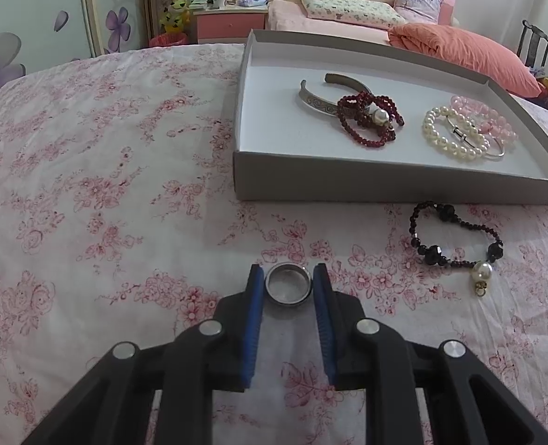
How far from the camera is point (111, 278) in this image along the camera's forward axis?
12.4 cm

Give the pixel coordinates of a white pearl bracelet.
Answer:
(453,134)

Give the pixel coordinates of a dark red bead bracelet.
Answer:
(366, 121)

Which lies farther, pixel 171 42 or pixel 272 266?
pixel 171 42

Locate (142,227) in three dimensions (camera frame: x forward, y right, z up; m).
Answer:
(0.143, -0.071, -0.003)

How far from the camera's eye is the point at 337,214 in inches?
6.18

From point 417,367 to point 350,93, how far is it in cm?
23.6

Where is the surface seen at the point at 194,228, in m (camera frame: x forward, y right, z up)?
(0.145, -0.041, -0.004)

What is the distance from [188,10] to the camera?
1.44m

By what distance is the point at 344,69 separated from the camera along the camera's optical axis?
0.875ft

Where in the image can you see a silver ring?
[289, 286]

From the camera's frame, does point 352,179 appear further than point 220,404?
Yes

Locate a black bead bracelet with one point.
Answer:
(453,239)

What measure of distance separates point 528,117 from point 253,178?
0.33 m

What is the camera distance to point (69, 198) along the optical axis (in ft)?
0.49

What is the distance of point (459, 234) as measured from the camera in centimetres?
15.3

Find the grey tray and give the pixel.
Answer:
[383,184]

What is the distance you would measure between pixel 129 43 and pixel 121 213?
6.092ft

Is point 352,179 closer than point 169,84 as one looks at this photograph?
Yes

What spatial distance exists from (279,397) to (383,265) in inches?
3.25

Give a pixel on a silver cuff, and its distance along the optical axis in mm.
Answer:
(317, 102), 210 mm

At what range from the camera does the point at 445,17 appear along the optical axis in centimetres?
153.0

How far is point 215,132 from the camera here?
0.632 ft
